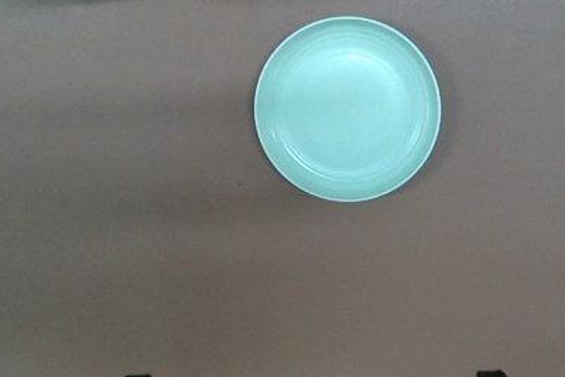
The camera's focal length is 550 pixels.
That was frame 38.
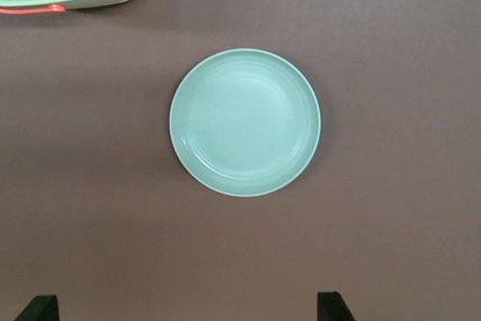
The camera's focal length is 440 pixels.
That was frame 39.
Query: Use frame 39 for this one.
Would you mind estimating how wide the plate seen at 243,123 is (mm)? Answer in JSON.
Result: {"value_mm": 203}
